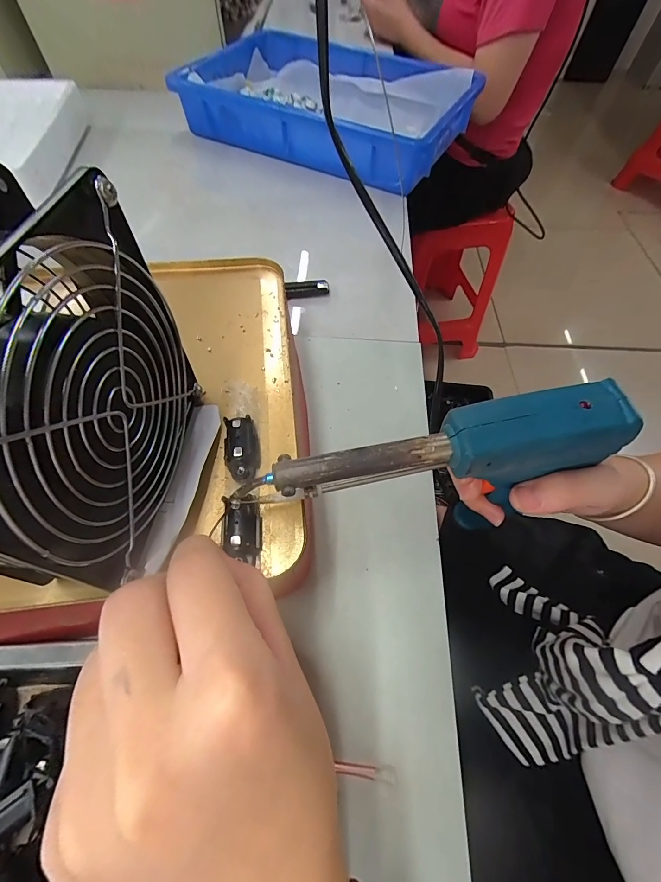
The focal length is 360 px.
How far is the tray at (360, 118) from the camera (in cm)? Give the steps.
Opposite edges: (166, 76), (456, 137)
Real size: about 42.0 cm
Size in pixels = sqrt((456 - 166)^2 + (137 - 76)^2) = 296 px
Distance = focal length * real size / size in pixels = 360 * 42.0 / 296 = 51.1 cm
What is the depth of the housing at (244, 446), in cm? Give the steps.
Opposite edges: (239, 417), (243, 485)
Real size: about 3.6 cm
Size in pixels = sqrt((243 - 239)^2 + (485 - 417)^2) = 68 px
Distance = focal length * real size / size in pixels = 360 * 3.6 / 68 = 19.1 cm
